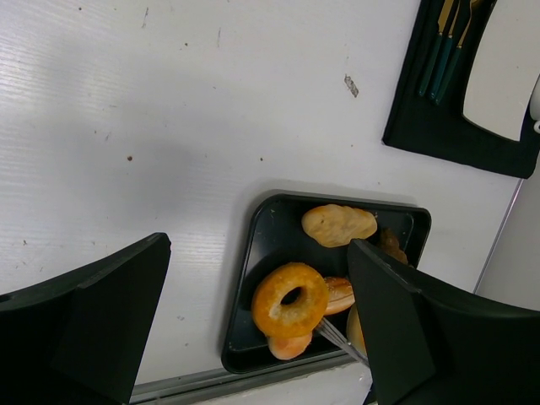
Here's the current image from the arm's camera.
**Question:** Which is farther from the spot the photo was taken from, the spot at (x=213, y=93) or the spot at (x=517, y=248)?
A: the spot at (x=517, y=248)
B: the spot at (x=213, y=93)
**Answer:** A

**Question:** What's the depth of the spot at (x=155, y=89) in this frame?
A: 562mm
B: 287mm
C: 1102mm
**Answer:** B

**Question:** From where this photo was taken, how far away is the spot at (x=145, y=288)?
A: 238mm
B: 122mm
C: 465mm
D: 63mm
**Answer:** B

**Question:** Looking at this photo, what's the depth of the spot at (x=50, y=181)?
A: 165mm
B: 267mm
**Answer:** B

